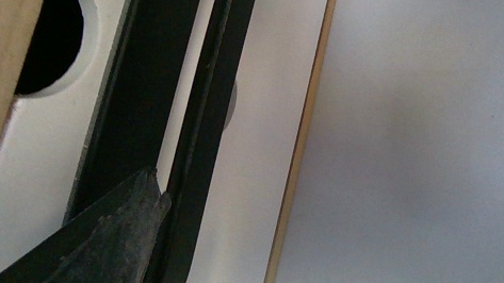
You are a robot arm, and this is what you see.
> Vertically, in the tool's frame, how far is it from the tool tip's line to the handle at [205, 57]? (Unit: centimetres)
1.5 up
> The handle at [205, 57] — depth? (Unit: centimetres) Digits only.
12.8
> The handle at [205, 57] on the left side of the tool?
yep
